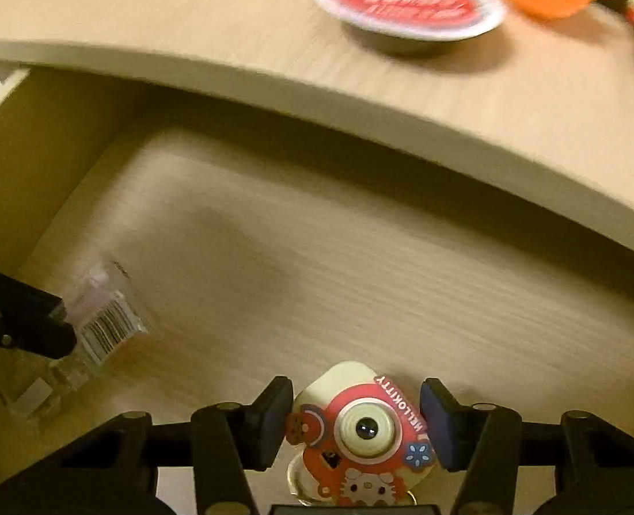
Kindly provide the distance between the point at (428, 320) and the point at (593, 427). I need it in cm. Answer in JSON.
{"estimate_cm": 12.9}
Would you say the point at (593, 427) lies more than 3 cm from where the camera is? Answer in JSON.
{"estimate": true}
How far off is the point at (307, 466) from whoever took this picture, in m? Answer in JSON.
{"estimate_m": 0.115}
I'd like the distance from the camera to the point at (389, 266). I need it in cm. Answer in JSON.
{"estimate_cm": 21.2}
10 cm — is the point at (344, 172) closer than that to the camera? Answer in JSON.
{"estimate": false}
